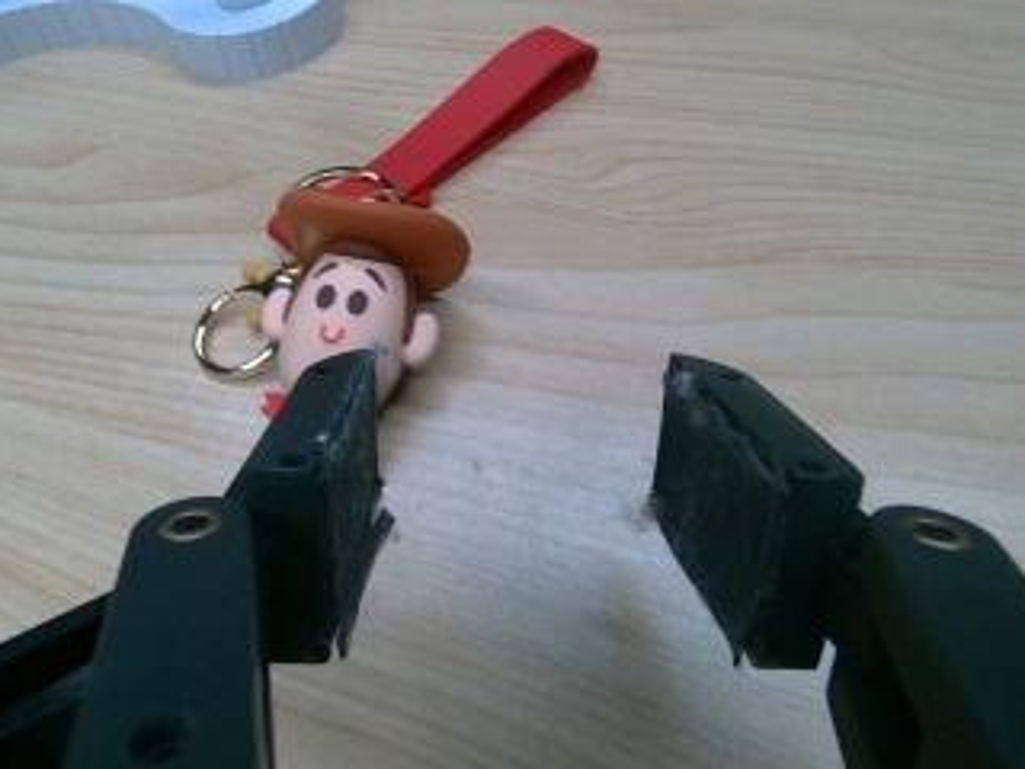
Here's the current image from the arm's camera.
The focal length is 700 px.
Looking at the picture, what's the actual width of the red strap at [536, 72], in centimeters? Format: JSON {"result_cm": 1.8}
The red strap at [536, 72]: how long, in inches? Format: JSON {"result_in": 2.6}
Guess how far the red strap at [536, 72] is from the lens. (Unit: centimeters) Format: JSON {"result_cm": 18.7}
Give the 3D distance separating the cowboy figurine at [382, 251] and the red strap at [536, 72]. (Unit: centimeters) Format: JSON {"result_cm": 8.2}
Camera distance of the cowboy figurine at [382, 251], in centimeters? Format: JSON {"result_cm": 14.0}
